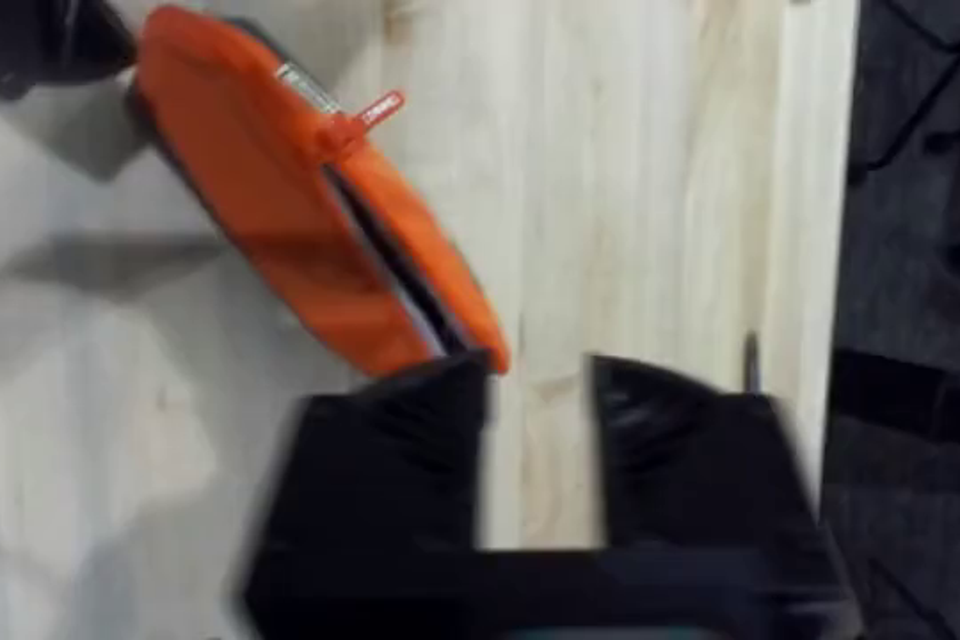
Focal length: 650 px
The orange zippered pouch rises 10.1 cm from the table.
